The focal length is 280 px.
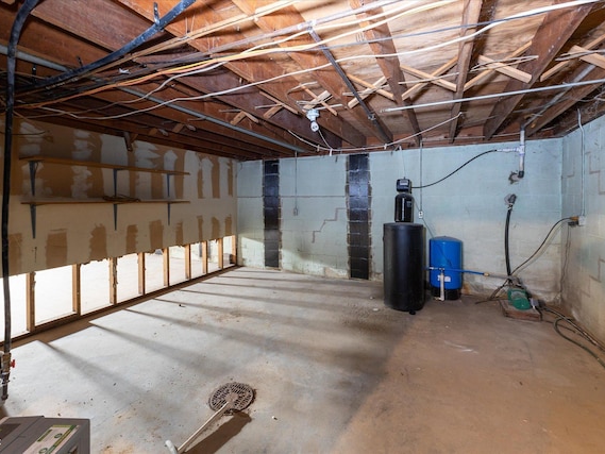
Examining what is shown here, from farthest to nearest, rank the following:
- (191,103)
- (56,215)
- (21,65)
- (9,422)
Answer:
1. (56,215)
2. (191,103)
3. (21,65)
4. (9,422)

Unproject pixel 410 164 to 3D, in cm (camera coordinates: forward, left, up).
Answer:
(465, -175, 102)

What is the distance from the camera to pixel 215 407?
1944 millimetres

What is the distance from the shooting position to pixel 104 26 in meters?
1.47

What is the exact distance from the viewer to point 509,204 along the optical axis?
4.05 m

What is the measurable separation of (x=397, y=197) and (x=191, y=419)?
148 inches

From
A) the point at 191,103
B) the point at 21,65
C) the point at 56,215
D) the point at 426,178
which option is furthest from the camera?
the point at 426,178

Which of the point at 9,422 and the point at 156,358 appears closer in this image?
the point at 9,422

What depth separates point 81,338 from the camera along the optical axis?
2.91m

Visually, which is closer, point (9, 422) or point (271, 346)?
point (9, 422)

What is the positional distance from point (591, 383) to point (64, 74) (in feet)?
14.0

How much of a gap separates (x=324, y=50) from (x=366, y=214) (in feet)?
11.9

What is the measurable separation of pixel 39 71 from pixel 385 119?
3.35 m

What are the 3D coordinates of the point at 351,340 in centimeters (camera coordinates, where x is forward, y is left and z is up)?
(293, -50, -118)

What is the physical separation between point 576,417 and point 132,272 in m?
6.80

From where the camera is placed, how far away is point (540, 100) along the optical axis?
285 cm

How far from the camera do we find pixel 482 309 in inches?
148

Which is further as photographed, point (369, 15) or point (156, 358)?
point (156, 358)

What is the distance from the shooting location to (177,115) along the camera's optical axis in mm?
2835

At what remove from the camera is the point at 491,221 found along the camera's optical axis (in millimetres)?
4205

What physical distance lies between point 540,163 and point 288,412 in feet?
14.5

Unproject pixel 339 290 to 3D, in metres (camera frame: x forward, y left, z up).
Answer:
(4.54, -0.59, -1.03)

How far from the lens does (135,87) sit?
6.79 ft
